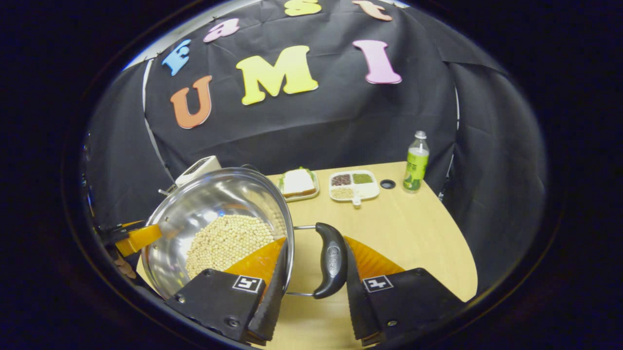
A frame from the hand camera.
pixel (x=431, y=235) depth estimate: 11 inches
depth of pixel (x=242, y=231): 8 inches
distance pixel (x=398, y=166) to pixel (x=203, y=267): 27 inches
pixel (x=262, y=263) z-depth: 4 inches
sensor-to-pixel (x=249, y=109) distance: 25 inches
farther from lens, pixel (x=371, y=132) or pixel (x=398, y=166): pixel (x=371, y=132)
